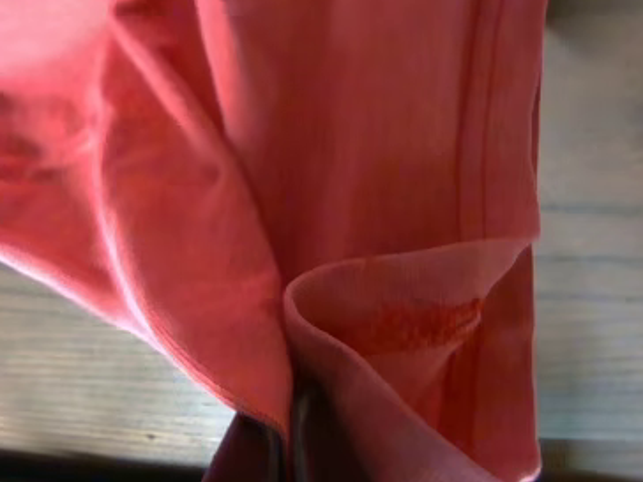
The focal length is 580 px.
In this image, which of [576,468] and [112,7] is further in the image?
[576,468]

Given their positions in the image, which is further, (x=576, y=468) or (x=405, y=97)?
(x=576, y=468)

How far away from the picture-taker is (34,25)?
0.698 feet

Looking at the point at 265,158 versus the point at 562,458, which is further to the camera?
the point at 562,458

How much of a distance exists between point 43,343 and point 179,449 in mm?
95

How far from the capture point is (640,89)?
190 millimetres

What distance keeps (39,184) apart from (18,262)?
41mm

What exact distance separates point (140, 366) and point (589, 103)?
0.776 feet

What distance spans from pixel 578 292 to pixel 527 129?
0.089m

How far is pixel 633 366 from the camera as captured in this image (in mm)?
241

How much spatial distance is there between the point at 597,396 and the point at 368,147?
0.527 feet

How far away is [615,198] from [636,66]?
4.7cm

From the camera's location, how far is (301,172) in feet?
0.567

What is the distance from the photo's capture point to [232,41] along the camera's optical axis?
172 mm

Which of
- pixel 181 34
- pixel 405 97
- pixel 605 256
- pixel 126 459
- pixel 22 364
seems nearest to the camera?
pixel 405 97

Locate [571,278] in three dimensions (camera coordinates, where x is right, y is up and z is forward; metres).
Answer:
(0.095, -0.014, 0.227)

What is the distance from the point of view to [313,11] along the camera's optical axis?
6.78 inches

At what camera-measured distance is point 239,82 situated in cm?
17.3

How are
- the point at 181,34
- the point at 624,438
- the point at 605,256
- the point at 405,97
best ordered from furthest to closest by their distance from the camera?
1. the point at 624,438
2. the point at 605,256
3. the point at 181,34
4. the point at 405,97

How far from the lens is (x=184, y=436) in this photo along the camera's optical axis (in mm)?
315

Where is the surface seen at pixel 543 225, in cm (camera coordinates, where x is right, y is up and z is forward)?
(8.2, 0.6, 21.9)

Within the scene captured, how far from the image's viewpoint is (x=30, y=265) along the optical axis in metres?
0.257

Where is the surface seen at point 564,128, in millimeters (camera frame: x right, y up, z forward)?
(83, 39, 200)
